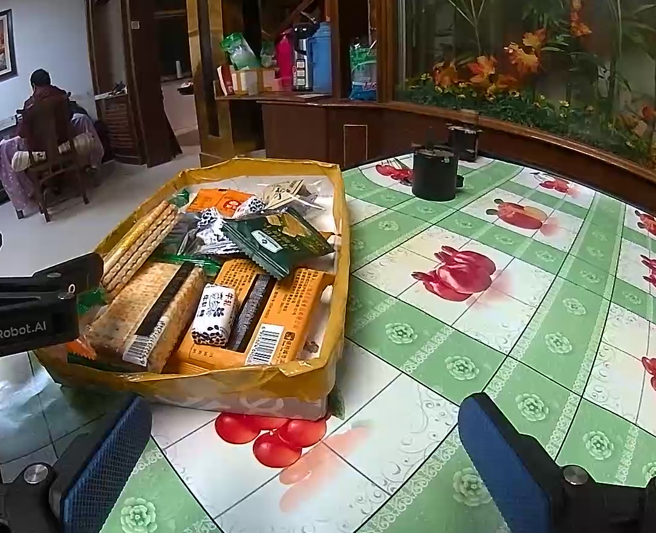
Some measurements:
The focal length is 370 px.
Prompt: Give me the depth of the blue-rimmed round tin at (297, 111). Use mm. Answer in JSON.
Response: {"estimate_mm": null}

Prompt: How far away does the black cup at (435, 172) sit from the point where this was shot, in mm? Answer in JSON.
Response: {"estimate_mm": 425}

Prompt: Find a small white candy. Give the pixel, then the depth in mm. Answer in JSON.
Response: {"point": [214, 313], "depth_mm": 197}

